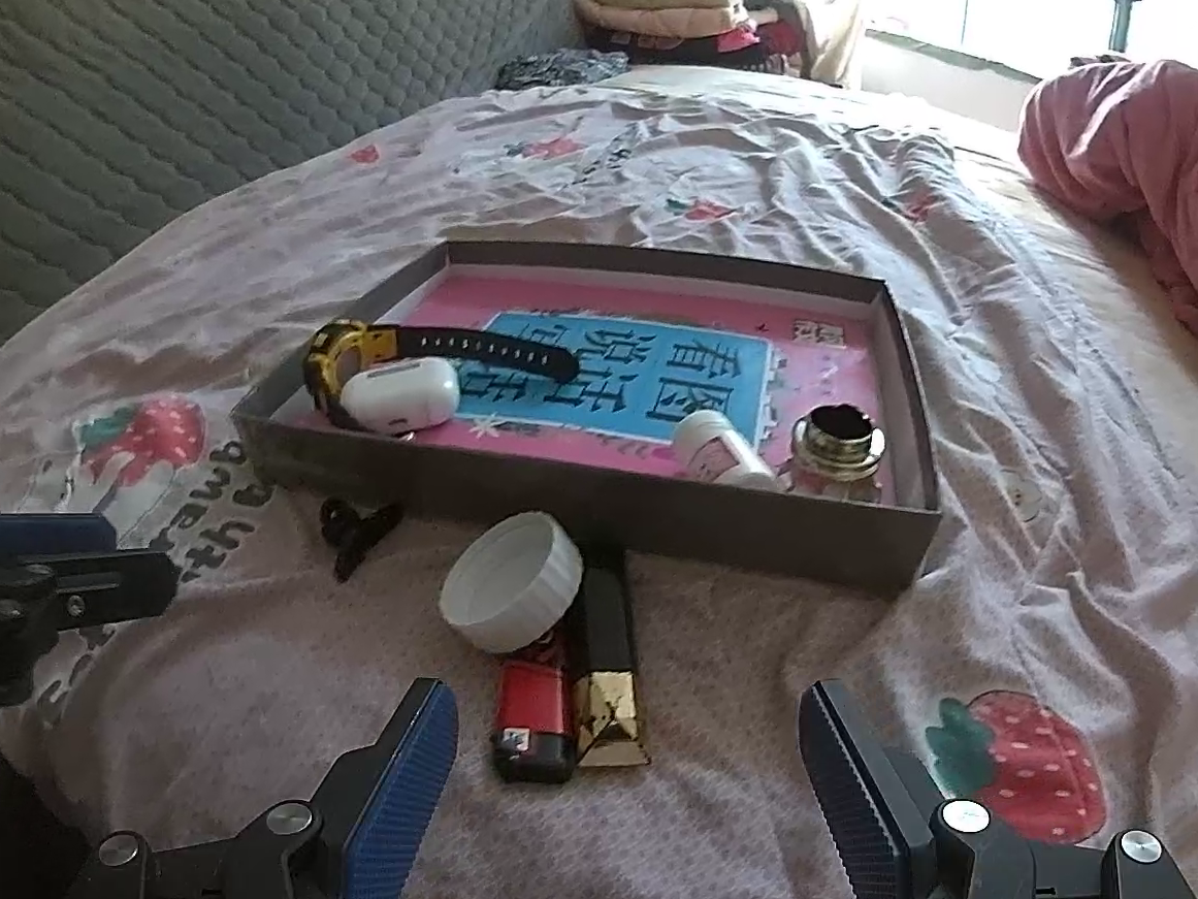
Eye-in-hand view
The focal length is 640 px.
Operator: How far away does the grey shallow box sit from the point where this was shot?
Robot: 21.5 cm.
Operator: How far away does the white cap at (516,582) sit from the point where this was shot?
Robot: 20.9 cm.
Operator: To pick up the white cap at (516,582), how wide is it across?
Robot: 4.7 cm.
